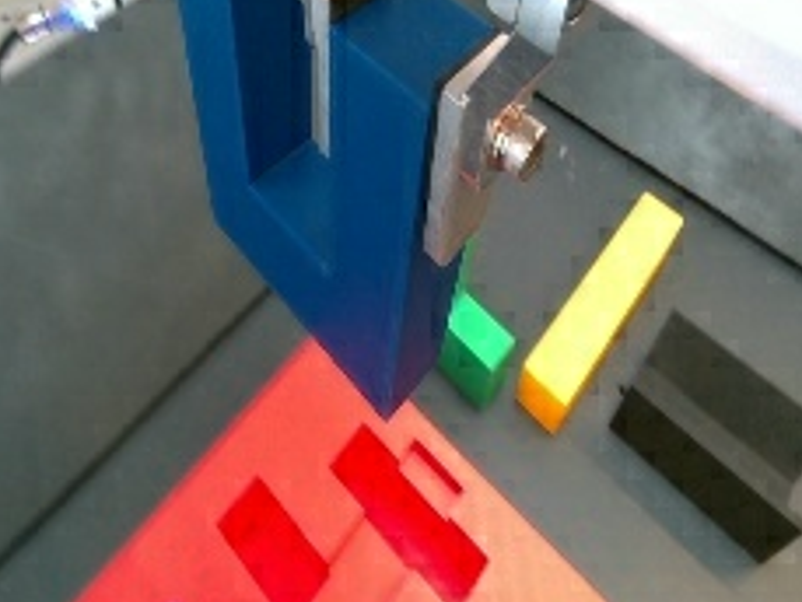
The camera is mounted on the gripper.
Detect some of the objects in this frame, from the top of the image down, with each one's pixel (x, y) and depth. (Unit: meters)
- yellow rectangular block: [576, 341], 0.424 m
- green block: [478, 348], 0.413 m

